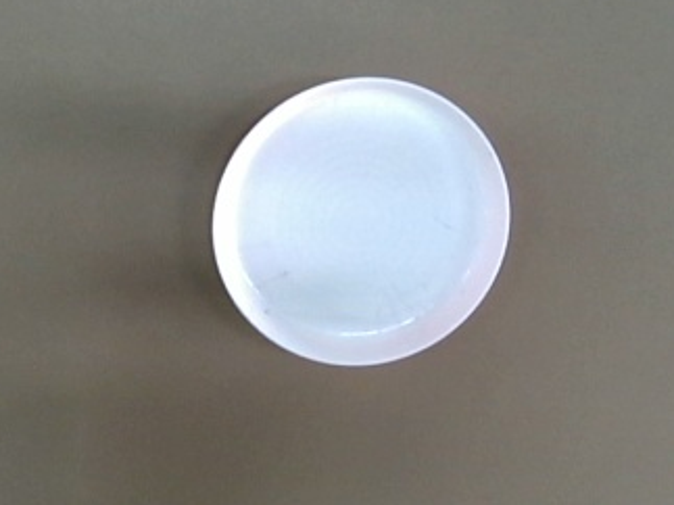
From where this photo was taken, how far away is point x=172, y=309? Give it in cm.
51.9 cm

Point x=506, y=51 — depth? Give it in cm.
49.9 cm

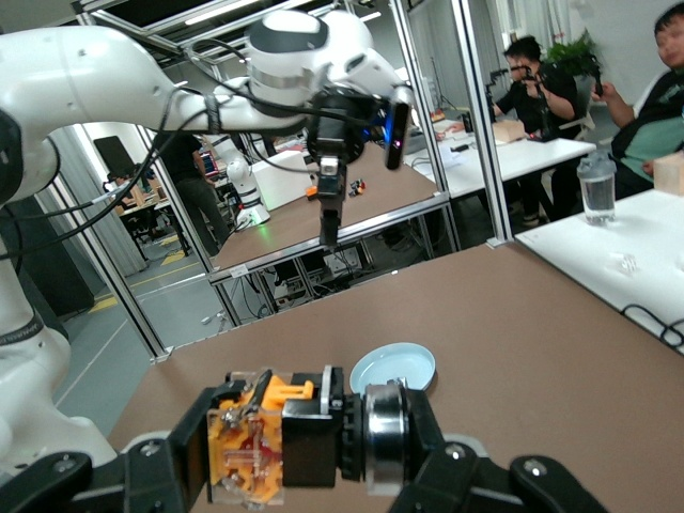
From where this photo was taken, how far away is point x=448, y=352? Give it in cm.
88.7 cm

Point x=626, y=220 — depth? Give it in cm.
114.2 cm

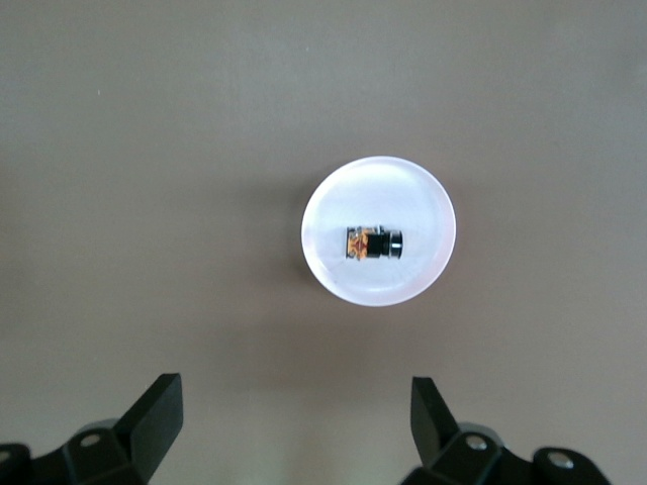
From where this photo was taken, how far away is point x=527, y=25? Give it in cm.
41.9 cm

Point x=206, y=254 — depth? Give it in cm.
49.2 cm

